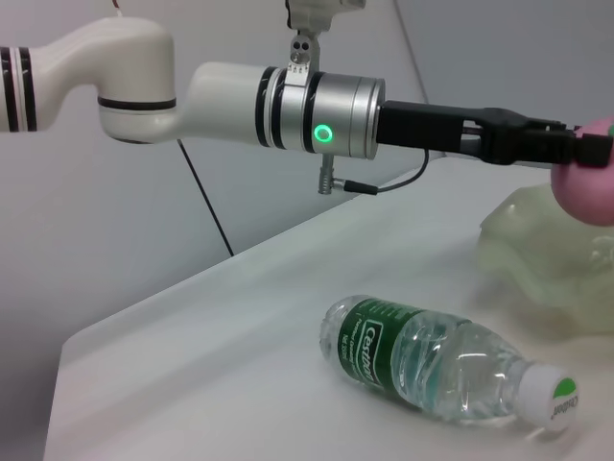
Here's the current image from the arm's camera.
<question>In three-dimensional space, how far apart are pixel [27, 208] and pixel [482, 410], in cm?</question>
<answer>63.6 centimeters</answer>
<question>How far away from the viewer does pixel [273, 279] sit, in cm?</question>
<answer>67.5 centimeters</answer>
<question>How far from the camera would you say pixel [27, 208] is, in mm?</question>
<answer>746 millimeters</answer>
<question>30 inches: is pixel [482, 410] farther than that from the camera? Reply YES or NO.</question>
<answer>NO</answer>
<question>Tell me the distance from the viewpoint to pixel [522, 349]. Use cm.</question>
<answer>39.6 centimeters</answer>
